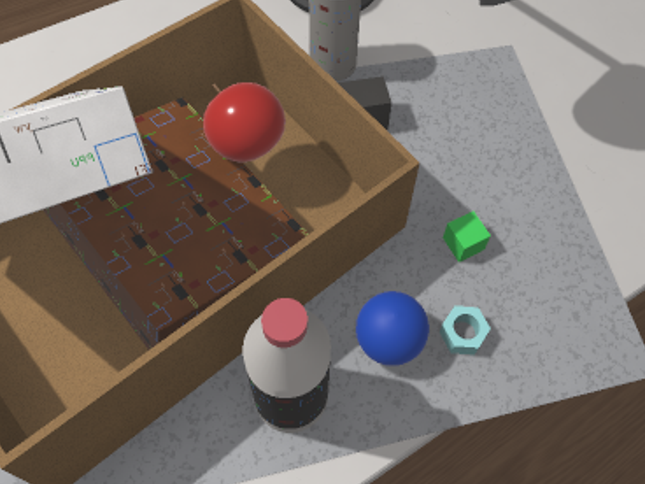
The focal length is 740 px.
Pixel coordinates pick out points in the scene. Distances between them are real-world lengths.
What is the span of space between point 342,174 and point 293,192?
0.054 m

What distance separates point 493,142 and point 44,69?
494mm

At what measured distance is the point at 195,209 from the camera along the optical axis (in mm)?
663

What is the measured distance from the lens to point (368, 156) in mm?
693

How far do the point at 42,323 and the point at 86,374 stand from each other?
0.064 m

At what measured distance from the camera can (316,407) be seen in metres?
0.609

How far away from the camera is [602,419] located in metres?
1.462

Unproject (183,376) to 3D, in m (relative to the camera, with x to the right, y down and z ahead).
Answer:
(-0.111, 0.107, 0.622)

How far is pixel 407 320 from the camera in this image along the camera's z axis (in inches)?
24.69

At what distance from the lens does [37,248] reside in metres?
0.722

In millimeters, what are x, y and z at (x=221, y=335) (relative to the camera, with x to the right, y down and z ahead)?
(-80, 75, 614)

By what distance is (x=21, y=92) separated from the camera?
808 millimetres

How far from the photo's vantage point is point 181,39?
2.330 feet

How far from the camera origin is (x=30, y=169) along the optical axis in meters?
0.471

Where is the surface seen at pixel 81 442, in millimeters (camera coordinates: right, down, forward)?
(-177, 147, 581)

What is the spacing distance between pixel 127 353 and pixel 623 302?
18.31 inches
